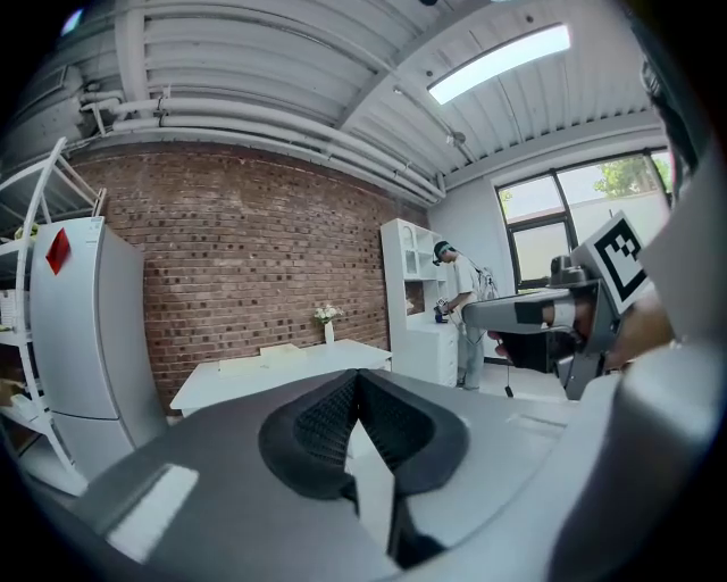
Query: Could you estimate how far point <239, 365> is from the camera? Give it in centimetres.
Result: About 91 centimetres.
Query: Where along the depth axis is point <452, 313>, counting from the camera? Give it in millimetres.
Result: I'd estimate 1595 millimetres.
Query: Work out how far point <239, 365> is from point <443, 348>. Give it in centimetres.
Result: Roughly 161 centimetres.
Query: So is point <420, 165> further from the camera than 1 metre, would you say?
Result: yes
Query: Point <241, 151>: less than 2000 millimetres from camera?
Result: yes
